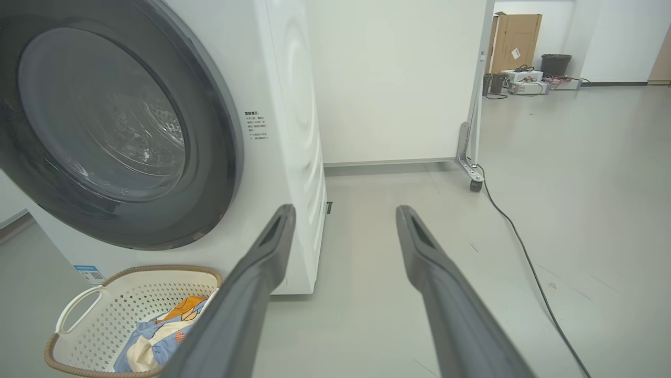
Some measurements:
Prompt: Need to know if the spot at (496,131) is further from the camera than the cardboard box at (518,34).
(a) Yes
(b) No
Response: (b)

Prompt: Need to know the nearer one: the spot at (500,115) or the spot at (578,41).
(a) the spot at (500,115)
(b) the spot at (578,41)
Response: (a)

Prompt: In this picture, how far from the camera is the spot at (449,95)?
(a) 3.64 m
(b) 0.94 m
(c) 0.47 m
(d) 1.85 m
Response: (b)

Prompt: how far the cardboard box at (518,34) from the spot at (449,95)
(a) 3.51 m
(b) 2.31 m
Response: (b)

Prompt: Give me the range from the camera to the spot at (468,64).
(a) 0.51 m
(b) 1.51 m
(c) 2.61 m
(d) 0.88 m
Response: (d)

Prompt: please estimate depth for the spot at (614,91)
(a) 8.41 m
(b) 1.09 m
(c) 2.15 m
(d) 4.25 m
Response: (c)

